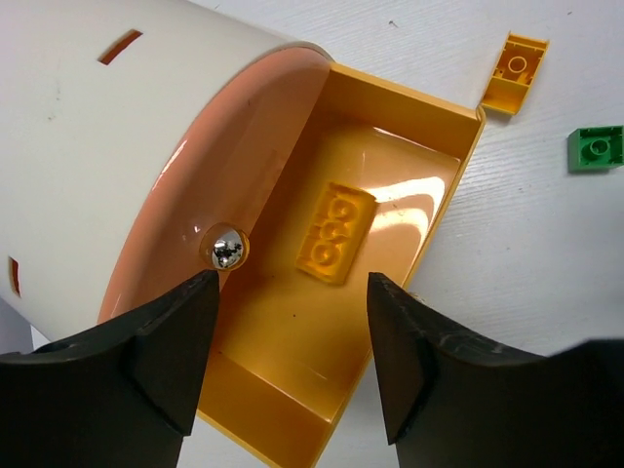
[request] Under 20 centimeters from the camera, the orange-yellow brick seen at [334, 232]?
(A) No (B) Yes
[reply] (A)
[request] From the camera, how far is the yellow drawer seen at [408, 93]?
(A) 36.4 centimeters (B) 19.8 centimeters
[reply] (B)
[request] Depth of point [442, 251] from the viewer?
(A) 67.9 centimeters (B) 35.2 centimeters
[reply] (B)
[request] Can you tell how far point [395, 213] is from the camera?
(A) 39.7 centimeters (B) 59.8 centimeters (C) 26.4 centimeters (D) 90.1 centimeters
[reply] (C)
